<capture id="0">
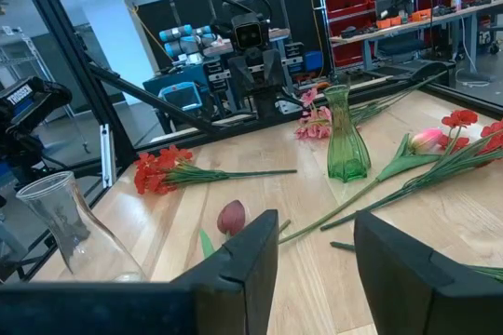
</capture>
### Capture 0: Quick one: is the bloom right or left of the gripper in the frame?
Right

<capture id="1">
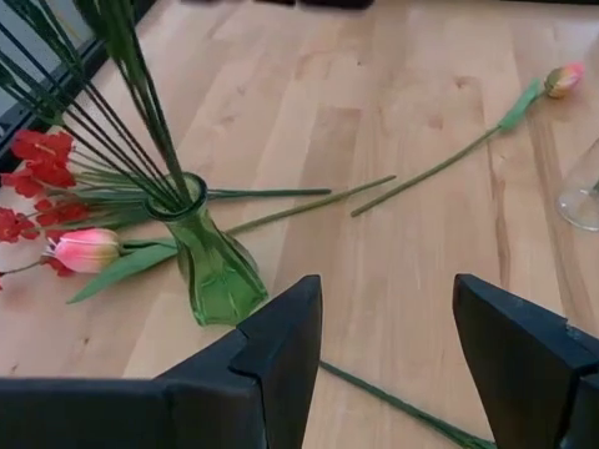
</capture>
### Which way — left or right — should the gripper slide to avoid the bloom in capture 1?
Right

